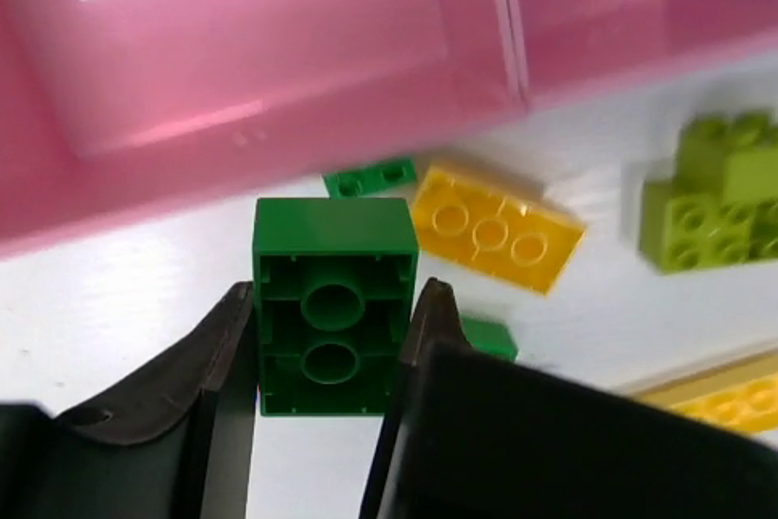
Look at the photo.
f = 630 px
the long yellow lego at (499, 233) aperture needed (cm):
3.1
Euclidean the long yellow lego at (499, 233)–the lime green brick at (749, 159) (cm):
8.4
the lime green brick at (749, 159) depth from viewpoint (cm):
20.7
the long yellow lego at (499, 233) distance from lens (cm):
22.7
